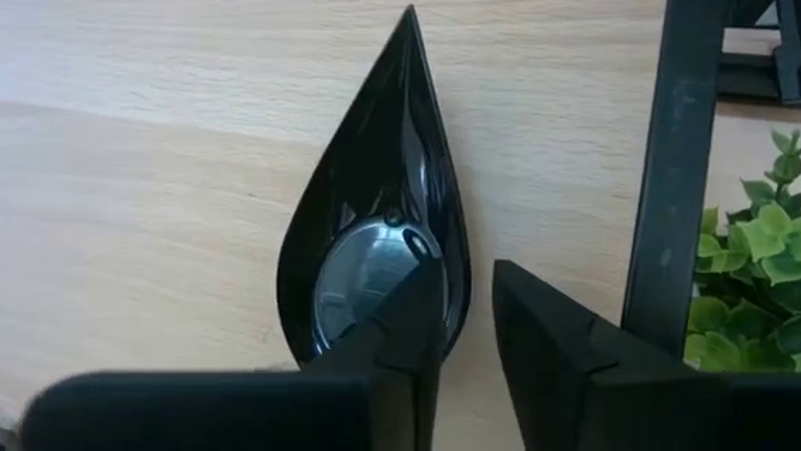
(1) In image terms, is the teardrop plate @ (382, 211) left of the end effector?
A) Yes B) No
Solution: A
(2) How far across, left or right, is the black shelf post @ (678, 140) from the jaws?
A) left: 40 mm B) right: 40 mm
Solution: B
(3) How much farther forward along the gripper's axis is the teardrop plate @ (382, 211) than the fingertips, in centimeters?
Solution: 0.8 cm
